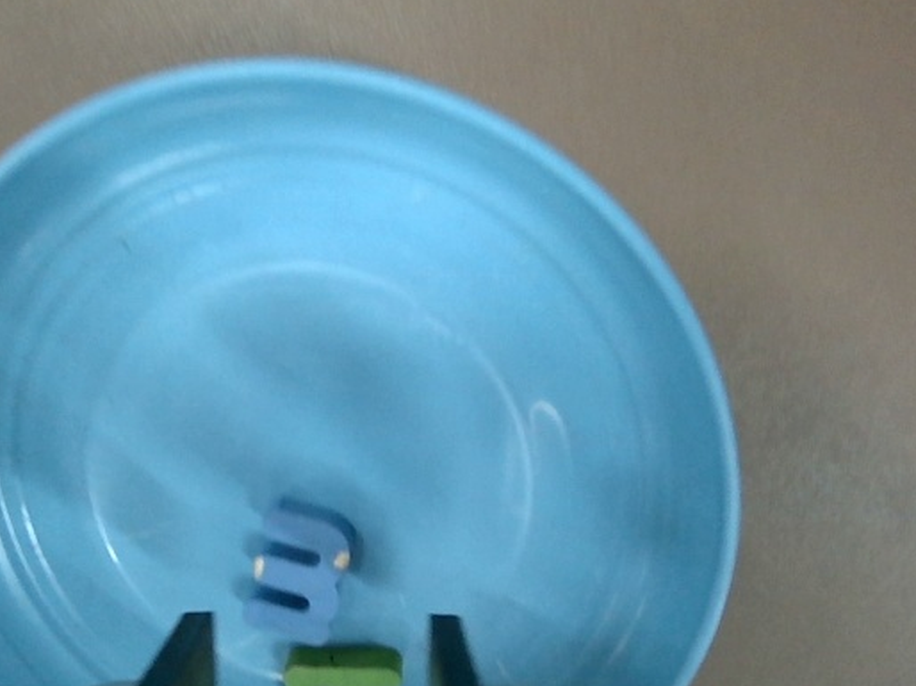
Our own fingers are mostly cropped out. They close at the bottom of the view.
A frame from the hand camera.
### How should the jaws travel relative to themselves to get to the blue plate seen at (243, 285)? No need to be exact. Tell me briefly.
0.02 m left, 0.09 m up and 0.01 m forward, gripper frame.

